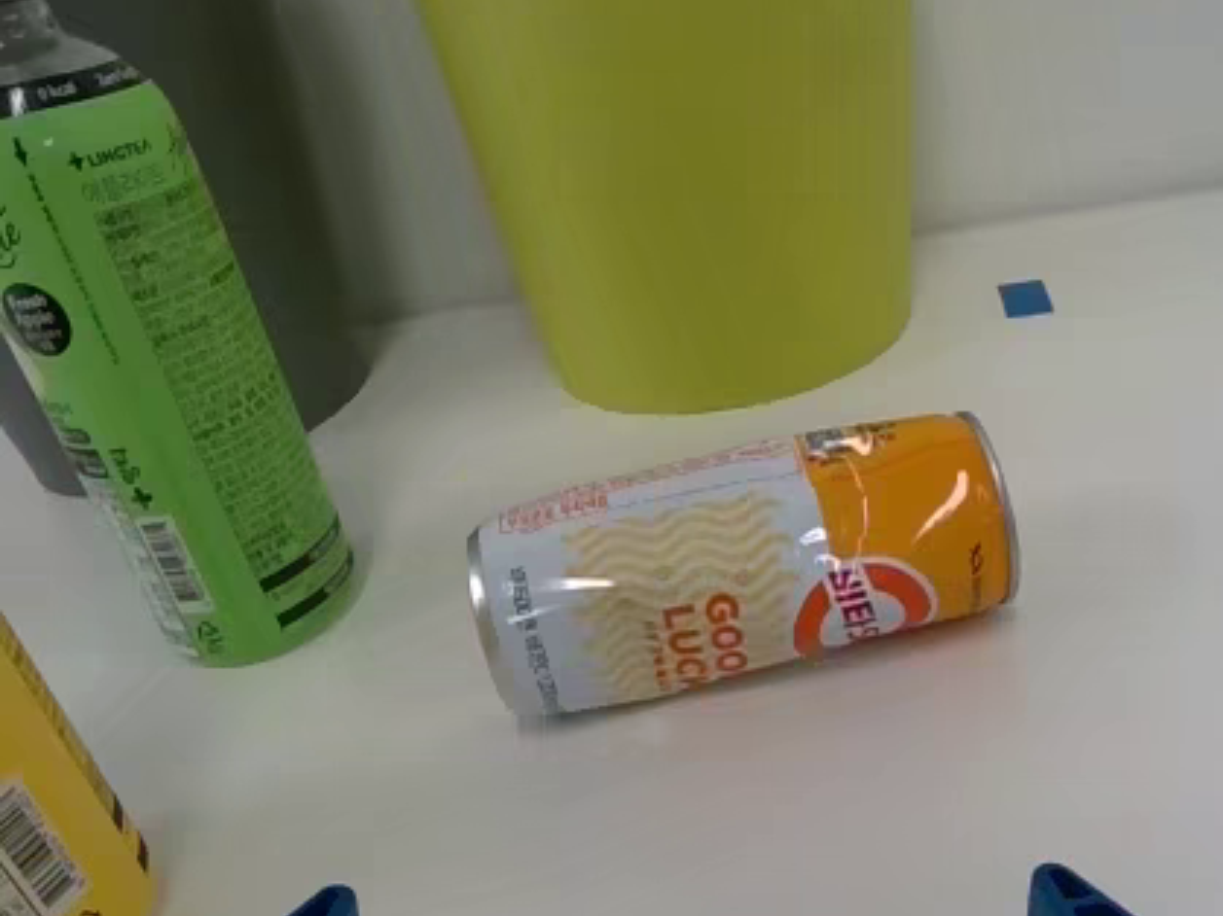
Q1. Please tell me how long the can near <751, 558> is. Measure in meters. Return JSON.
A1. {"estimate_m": 0.131}

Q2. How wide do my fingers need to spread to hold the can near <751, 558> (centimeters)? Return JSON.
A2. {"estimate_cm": 5.6}

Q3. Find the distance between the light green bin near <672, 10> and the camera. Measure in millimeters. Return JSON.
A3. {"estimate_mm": 354}

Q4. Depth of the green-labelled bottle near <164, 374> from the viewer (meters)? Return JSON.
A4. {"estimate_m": 0.300}

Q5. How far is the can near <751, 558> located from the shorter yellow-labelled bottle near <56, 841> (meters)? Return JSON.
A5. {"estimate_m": 0.162}

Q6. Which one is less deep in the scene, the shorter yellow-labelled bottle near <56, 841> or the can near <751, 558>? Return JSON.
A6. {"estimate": "shorter yellow-labelled bottle"}

